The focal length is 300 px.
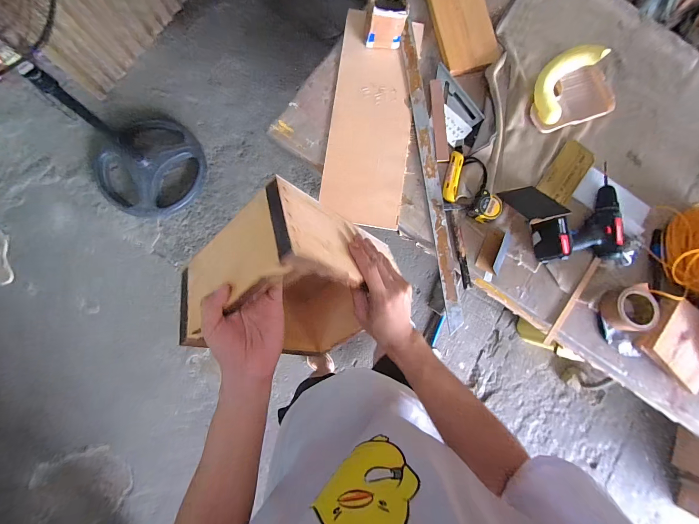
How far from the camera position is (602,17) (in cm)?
81.4

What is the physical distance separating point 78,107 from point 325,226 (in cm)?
113.0

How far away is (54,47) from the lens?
1238 millimetres

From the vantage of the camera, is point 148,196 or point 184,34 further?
point 184,34

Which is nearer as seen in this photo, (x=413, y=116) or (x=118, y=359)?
(x=413, y=116)

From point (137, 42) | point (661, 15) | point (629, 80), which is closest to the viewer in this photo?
point (629, 80)

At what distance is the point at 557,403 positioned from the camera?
1489 mm

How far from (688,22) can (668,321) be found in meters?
1.40

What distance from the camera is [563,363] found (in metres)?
1.50

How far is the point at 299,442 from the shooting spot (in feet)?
1.46

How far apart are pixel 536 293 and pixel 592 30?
0.74 m

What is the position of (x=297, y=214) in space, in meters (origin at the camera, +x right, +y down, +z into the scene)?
(-0.059, -0.054, 0.335)

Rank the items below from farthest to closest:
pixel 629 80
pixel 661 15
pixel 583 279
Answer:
pixel 661 15
pixel 629 80
pixel 583 279

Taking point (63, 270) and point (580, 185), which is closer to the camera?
point (580, 185)

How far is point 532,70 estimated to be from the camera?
2.582ft

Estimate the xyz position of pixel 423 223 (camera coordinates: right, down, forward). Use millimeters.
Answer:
(179, -94, 718)

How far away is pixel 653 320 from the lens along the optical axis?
686 millimetres

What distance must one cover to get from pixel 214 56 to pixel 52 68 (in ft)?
2.26

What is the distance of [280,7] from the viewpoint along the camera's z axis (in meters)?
1.67

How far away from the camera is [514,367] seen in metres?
1.50

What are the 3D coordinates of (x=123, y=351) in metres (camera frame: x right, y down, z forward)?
(-1.046, 0.412, 1.373)

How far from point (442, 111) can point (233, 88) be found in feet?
4.16

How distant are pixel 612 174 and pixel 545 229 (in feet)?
1.21
